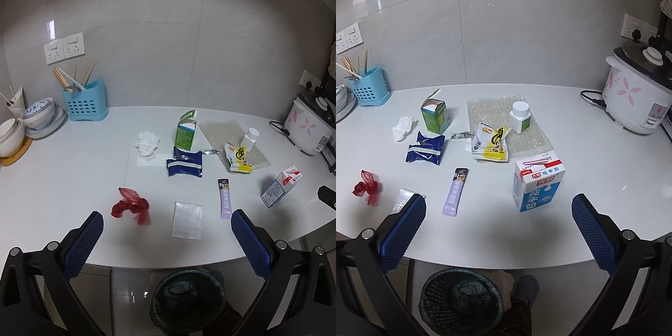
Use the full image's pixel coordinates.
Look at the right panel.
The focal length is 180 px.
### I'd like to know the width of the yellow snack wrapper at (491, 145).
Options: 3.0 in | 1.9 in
3.0 in

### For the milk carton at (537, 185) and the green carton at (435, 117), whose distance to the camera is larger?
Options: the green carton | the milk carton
the green carton

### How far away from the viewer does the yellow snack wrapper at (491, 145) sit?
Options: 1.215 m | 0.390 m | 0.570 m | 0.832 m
0.390 m

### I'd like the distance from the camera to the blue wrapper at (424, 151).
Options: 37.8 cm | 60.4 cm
37.8 cm

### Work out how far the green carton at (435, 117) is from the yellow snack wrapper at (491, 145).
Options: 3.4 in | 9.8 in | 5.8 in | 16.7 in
5.8 in

